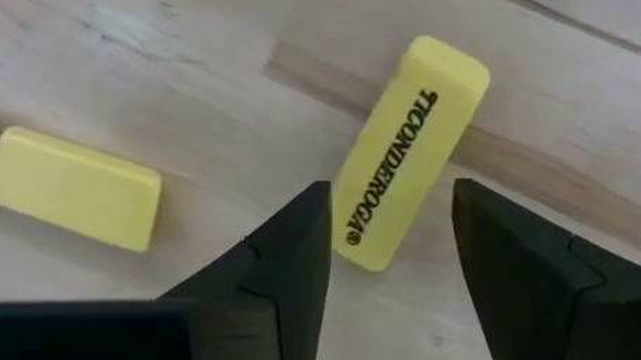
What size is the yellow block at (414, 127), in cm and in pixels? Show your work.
Actual span ≈ 5.9 cm
Endpoints: (342, 255), (458, 51)
Apparent span = sqrt((458 - 342)^2 + (255 - 51)^2) = 235 px
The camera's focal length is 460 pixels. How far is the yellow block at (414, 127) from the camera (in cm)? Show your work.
Depth = focal length * actual span / apparent span = 460 * 5.9 / 235 = 11.5 cm
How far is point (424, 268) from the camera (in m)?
0.122
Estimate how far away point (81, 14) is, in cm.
13.6
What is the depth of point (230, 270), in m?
0.065
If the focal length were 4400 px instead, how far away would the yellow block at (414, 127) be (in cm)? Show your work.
Depth = focal length * actual span / apparent span = 4400 * 5.9 / 235 = 110.5 cm
